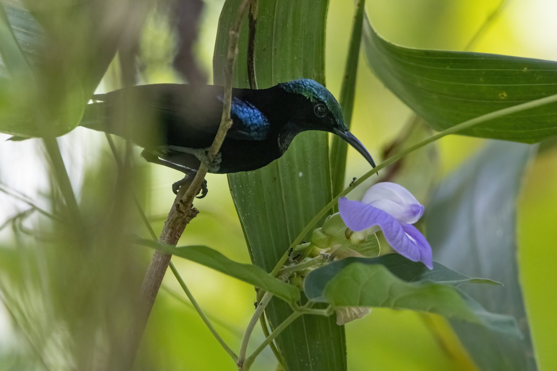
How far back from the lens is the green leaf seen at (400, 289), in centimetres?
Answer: 24.7 cm
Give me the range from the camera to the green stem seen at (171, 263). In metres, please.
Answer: 0.310 m
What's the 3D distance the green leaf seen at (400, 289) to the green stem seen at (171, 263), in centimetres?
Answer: 10.0 cm
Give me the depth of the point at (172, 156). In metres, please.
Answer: 0.318 m
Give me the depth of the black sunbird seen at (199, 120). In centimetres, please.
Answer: 30.6 cm
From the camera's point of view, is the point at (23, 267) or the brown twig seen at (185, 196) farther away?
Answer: the brown twig seen at (185, 196)
